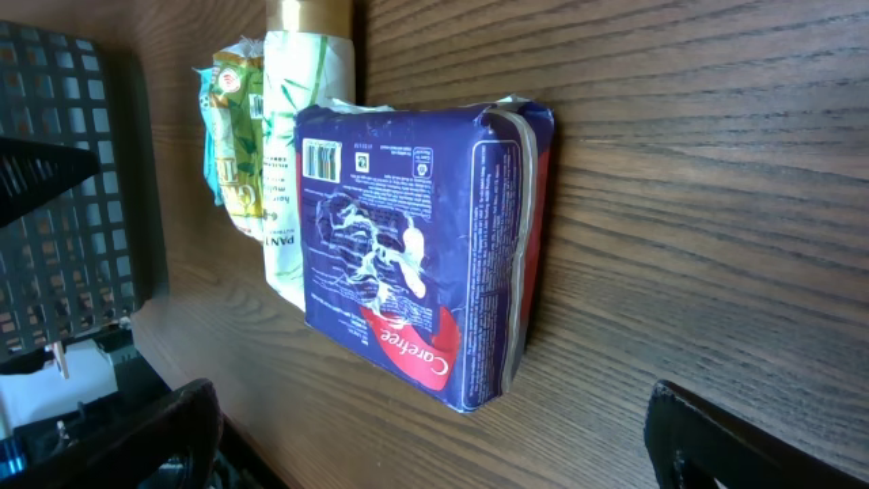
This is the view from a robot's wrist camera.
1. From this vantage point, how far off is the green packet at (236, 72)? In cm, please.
About 27.0 cm
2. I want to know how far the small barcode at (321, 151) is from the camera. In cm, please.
About 20.8 cm
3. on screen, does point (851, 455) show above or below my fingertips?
Below
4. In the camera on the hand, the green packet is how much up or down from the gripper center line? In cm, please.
Up: 5.4 cm
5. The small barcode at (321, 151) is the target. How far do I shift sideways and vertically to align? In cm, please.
Left: 5.3 cm / up: 2.4 cm
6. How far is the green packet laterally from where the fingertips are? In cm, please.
Left: 12.1 cm
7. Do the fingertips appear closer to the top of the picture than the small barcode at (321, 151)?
No
